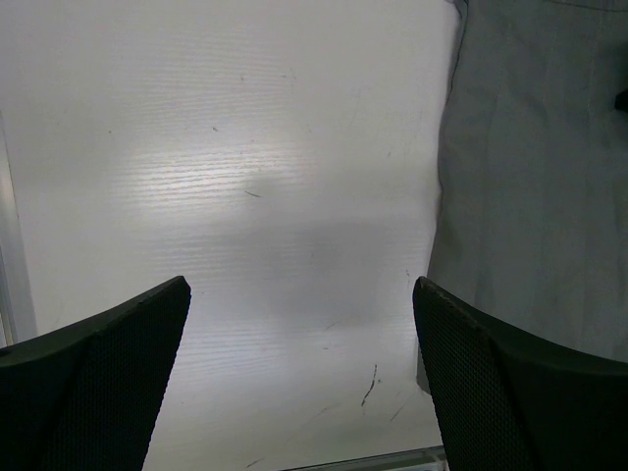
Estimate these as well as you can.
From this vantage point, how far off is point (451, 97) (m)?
approximately 0.314 metres

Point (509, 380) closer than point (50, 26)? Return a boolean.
true

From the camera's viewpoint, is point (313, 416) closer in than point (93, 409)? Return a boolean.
false

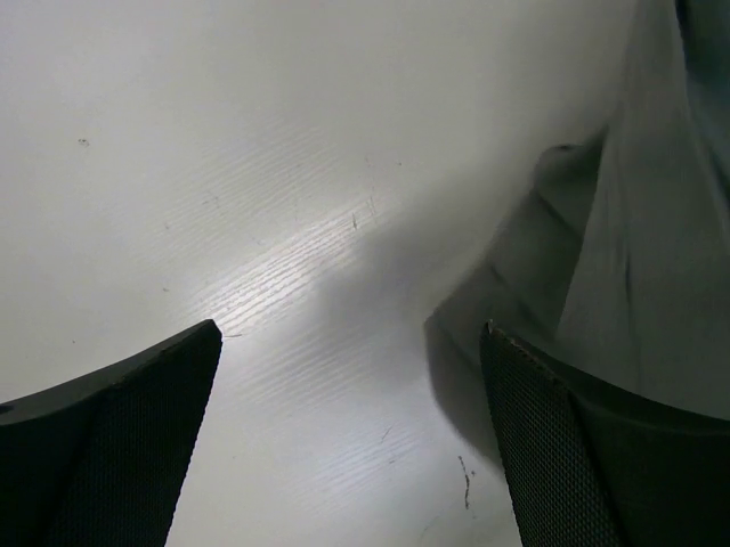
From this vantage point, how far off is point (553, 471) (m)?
approximately 0.089 metres

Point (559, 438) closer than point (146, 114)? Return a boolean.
true

